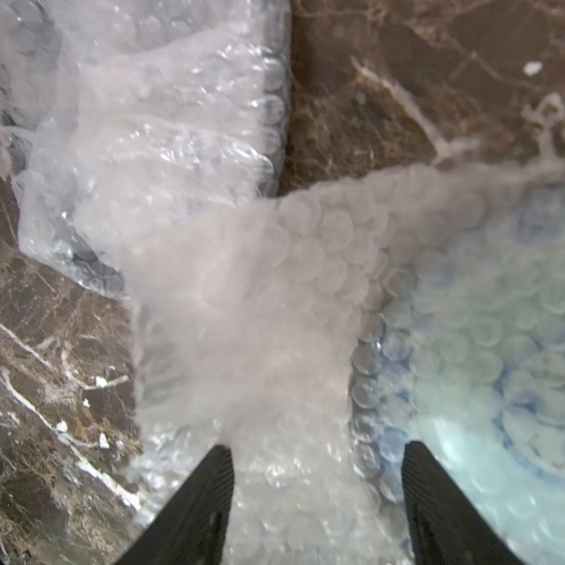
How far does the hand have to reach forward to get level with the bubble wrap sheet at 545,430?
1.4 centimetres.

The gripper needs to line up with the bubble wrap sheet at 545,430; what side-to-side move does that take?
7.8 centimetres to the right.

